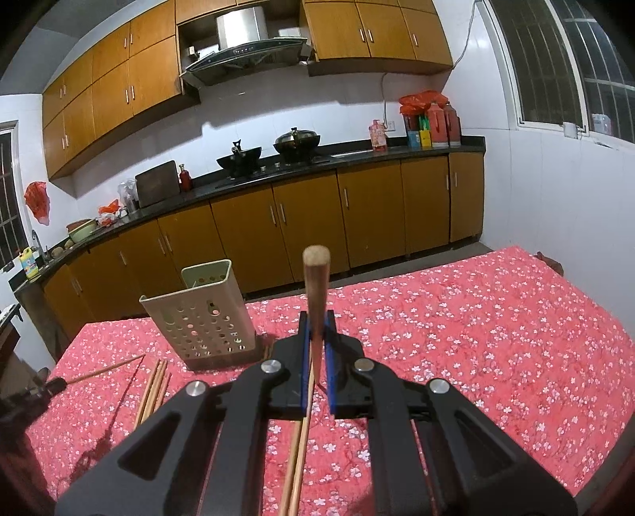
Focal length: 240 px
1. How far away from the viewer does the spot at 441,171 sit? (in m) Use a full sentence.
The depth of the spot at 441,171 is 1.41 m.
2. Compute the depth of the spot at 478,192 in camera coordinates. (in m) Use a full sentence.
Along the camera's viewing axis, the spot at 478,192 is 1.51 m out.
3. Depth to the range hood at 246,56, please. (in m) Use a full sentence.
From the viewpoint of this photo, the range hood at 246,56 is 1.09 m away.
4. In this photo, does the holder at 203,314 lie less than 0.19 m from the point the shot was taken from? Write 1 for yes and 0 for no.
0
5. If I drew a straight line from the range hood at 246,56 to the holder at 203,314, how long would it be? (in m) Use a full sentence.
As the crow flies, the range hood at 246,56 to the holder at 203,314 is 1.61 m.
